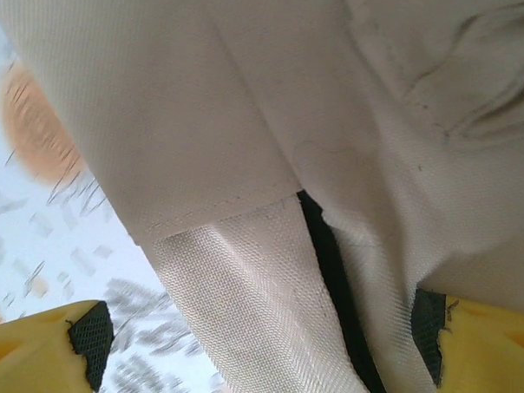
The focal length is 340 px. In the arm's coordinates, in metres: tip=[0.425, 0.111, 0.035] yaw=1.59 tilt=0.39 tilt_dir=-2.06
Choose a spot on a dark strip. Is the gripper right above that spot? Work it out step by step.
Dark strip: pixel (334, 272)
Spot straight below the gripper: (272, 295)
Offset right in the picture ≈ 0.017 m
Offset up in the picture ≈ 0.005 m
Picture right, in the arm's axes = (cos(yaw), sin(yaw)) = (cos(1.59), sin(1.59)) = (-0.019, 1.000)
Picture up, in the arm's axes = (-sin(yaw), cos(yaw)) = (-1.000, -0.019)
Move = offset right · picture right + offset up · picture up = 0.017 · (-0.019, 1.000) + 0.005 · (-1.000, -0.019) = (-0.005, 0.017) m
New position = tip + move = (0.425, 0.111) + (-0.005, 0.017) = (0.420, 0.128) m
Length of the move = √((-0.005)² + 0.017²) = 0.018 m
Lined up (within 0.02 m)? 0.018 < 0.02, so yes
